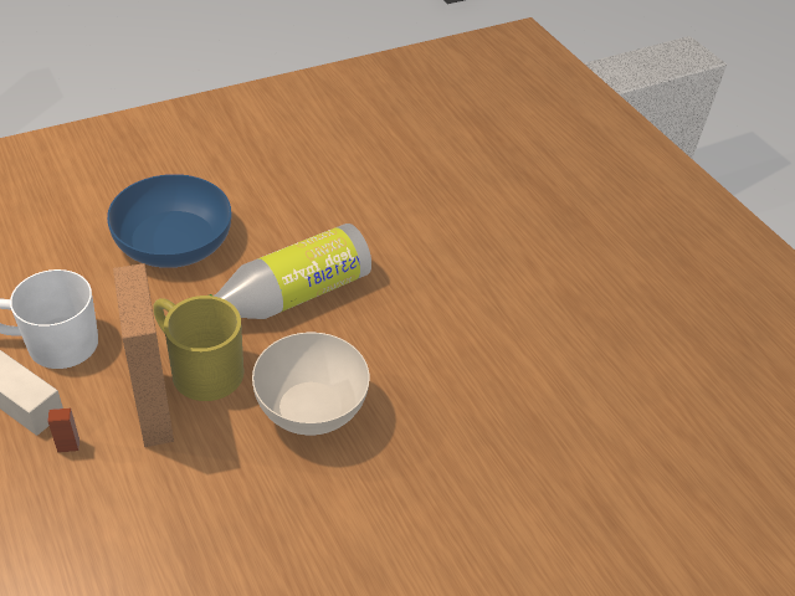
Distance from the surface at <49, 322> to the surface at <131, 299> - 22.5 cm
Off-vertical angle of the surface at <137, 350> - 0°
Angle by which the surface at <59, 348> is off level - 87°
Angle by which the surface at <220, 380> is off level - 89°
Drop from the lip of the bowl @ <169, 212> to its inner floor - 3.8 cm
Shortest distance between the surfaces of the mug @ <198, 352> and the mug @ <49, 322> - 5.8 cm
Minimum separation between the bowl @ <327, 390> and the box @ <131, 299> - 7.9 cm
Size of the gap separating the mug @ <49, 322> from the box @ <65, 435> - 8.7 cm
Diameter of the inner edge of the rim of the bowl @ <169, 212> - 13.2 cm
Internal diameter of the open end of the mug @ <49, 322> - 7.4 cm
